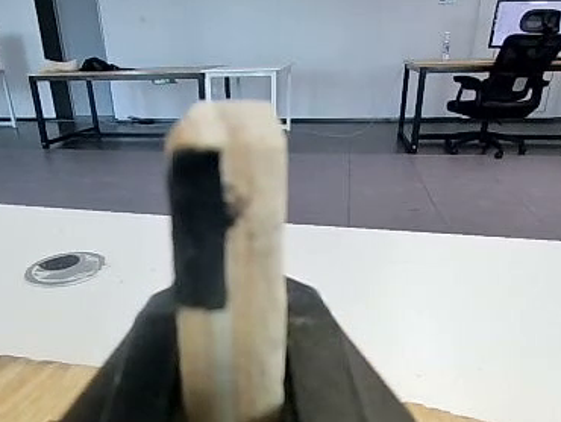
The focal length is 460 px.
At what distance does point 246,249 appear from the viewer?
0.057 m

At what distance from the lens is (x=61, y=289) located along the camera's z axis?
29.3 cm

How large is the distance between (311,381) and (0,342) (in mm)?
247

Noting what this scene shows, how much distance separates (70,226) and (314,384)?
1.214 ft

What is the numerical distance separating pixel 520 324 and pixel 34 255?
32.7cm

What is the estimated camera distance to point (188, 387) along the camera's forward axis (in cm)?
5.8

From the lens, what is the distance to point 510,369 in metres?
0.221

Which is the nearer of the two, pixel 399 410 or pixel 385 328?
pixel 399 410

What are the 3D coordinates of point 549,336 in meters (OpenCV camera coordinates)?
(0.139, 0.065, 0.244)

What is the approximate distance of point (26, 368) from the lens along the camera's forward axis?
170 mm

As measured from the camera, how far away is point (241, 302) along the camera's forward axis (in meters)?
0.057

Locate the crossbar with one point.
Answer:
(225, 277)

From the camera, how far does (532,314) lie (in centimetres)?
26.2

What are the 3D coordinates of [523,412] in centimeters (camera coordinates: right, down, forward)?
(10.2, 8.5, 19.8)

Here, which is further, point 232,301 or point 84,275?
point 84,275

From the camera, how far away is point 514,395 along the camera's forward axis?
206mm

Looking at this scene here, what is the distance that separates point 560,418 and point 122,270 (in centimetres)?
26.0
